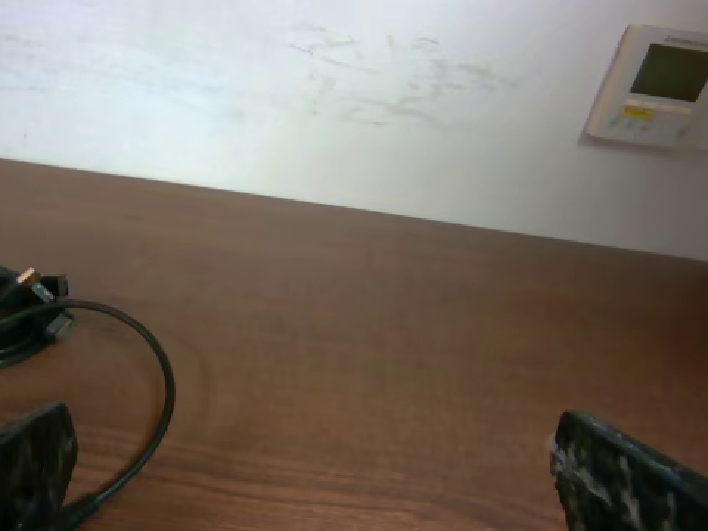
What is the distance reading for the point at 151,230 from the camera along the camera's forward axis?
0.496 meters

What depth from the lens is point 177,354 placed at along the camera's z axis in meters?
0.345

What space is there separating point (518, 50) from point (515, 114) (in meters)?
0.072

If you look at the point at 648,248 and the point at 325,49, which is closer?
the point at 325,49

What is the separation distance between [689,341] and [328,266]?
1.224 feet

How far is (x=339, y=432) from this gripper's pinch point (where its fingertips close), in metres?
0.233

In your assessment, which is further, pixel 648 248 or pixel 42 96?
pixel 648 248

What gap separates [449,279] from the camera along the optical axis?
52.7 cm

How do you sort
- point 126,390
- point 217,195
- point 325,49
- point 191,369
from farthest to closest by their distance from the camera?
point 217,195 > point 325,49 > point 191,369 > point 126,390

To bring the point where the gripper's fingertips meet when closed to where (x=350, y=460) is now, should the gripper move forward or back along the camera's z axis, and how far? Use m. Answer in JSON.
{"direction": "forward", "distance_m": 0.204}

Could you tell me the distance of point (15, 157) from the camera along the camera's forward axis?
57.7 cm

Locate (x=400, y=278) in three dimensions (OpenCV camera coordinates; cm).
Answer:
(4.7, 1.3, 51.0)

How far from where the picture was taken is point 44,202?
0.502 m

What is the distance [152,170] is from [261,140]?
150 mm

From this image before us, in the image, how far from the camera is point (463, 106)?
1.926ft

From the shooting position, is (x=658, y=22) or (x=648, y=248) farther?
(x=648, y=248)

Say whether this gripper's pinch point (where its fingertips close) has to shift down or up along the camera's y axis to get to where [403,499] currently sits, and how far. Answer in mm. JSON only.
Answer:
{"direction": "down", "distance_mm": 102}

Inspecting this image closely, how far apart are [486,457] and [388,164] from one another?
0.392m

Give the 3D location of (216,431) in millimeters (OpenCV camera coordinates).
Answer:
(-87, 104, 294)

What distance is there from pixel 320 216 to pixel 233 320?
246 millimetres

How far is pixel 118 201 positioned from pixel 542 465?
0.498 meters

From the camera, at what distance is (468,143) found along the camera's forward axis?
0.610 m

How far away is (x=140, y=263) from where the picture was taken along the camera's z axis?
17.30 inches

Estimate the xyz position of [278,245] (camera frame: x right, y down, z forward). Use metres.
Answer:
(-0.084, -0.022, 0.520)

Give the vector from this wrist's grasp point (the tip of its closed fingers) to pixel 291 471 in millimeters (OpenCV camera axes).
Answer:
(-28, 88, 188)

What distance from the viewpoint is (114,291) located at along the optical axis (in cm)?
39.3

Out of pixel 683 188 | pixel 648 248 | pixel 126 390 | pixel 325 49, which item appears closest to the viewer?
pixel 126 390
